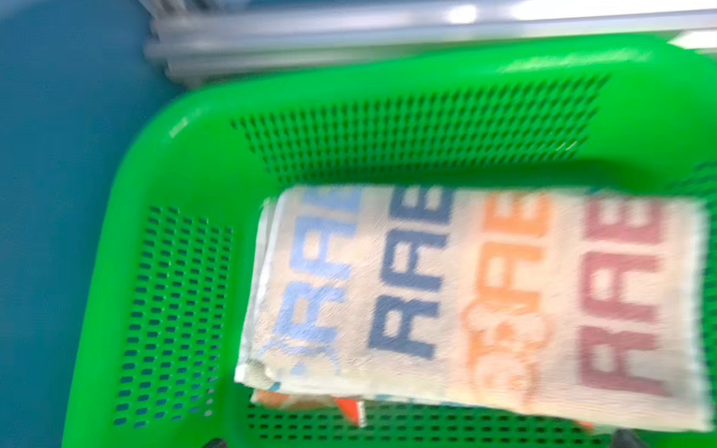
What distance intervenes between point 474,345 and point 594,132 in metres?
0.15

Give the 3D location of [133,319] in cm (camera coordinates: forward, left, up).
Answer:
(24.0, 12.6, -5.1)

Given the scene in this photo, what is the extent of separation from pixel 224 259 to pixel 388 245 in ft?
0.43

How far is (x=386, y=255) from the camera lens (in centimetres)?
25.0

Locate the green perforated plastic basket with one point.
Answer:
[410,63]

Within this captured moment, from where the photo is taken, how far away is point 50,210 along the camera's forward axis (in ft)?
0.84

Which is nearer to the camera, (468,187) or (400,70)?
(400,70)

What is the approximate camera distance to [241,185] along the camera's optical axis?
0.30 meters

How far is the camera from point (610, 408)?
0.18 meters

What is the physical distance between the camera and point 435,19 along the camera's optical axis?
261 mm

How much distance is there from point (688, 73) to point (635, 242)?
9.0cm

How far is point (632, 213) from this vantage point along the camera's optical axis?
0.655 feet

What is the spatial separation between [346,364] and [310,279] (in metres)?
0.06

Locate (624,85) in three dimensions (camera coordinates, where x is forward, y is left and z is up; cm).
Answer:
(19.2, -15.4, 7.5)

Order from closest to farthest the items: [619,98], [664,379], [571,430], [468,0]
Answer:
[664,379], [619,98], [571,430], [468,0]

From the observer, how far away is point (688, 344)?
17.6cm

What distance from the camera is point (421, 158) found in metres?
0.28

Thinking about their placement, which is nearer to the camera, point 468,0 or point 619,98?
point 619,98
